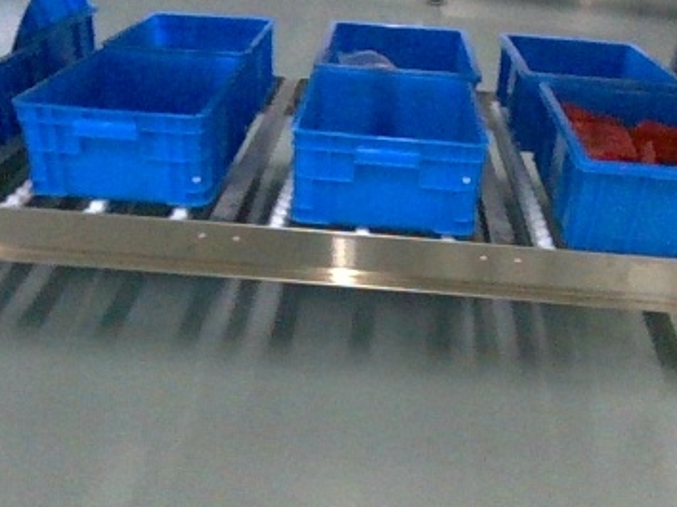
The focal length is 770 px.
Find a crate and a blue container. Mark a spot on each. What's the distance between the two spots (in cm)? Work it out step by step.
Crate: at (360, 152), depth: about 126.5 cm
Blue container: at (607, 62), depth: about 207.7 cm
Offset across the image: about 81.3 cm
Depth offset = 207.7 - 126.5 = 81.2 cm
Total distance = sqrt(offset across the image^2 + depth offset^2) = sqrt(81.3^2 + 81.2^2) = 114.9 cm
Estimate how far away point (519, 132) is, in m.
1.782
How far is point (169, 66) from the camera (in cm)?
163.7
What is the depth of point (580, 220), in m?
1.313
